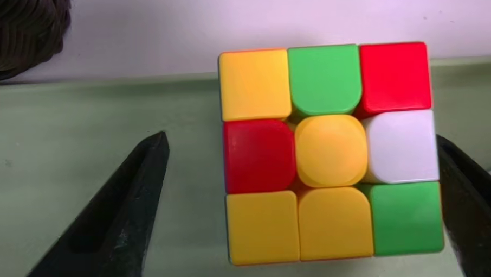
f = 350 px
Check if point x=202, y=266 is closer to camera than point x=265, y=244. no
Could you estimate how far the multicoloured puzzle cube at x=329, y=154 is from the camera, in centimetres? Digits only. 8.9
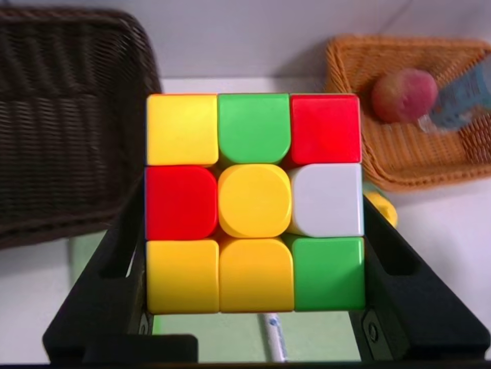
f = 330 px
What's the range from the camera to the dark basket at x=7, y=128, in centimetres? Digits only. 31.5
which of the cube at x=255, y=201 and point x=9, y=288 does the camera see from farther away point x=9, y=288
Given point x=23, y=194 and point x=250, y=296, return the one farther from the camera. point x=23, y=194
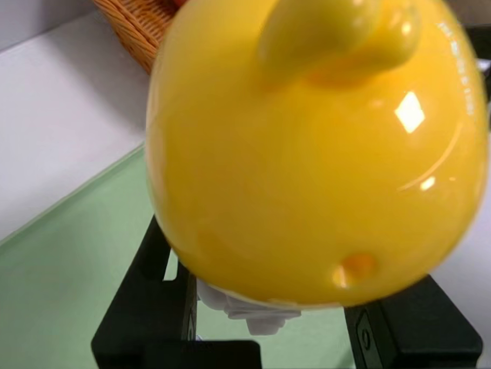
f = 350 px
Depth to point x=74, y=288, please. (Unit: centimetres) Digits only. 26.9
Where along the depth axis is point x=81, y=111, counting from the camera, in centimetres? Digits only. 32.3
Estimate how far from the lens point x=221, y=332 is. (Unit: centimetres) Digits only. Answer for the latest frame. 28.6
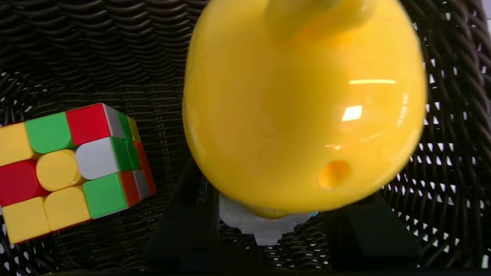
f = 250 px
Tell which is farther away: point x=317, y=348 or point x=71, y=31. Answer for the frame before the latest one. point x=71, y=31
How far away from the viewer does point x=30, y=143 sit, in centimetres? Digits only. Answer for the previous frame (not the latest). 30.0
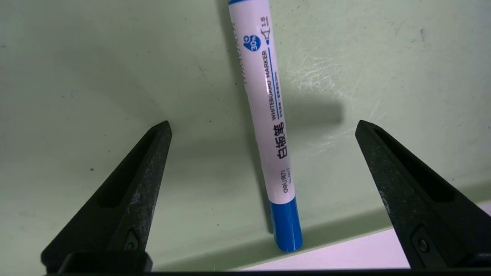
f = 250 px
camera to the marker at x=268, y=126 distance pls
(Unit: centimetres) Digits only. 11.6
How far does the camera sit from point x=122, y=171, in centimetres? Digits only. 8.6
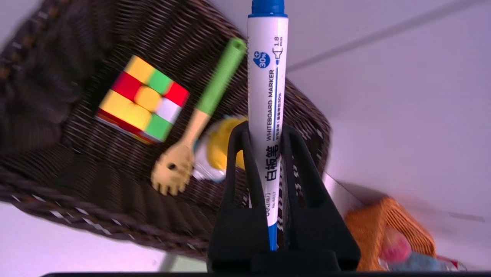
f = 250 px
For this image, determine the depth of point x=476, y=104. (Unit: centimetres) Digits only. 21.9
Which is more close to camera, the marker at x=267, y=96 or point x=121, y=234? marker at x=267, y=96
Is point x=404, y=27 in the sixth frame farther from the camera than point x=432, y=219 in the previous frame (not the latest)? yes
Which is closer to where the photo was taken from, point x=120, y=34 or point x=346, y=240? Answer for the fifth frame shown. point x=120, y=34
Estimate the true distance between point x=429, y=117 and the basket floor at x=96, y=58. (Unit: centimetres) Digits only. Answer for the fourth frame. 21.1
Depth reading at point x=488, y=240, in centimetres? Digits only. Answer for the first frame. 7.8
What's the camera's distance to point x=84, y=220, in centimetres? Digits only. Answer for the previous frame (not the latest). 6.8
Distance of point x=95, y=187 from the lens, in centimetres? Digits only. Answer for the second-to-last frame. 13.5
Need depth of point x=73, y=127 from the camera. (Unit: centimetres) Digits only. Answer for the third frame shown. 31.6
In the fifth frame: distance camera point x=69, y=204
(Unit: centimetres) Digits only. 13.7
